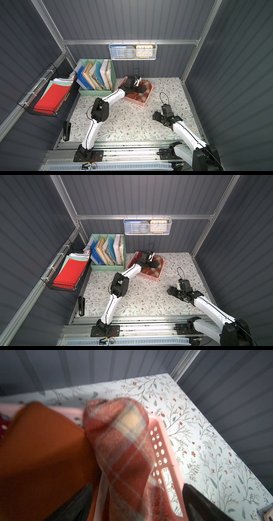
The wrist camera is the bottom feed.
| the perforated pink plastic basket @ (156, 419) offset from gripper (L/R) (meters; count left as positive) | -0.040 |
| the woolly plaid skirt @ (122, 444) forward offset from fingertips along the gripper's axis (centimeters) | 3.5 |
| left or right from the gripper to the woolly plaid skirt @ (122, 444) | left |
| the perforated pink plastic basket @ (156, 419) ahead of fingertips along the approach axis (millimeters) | 116 |
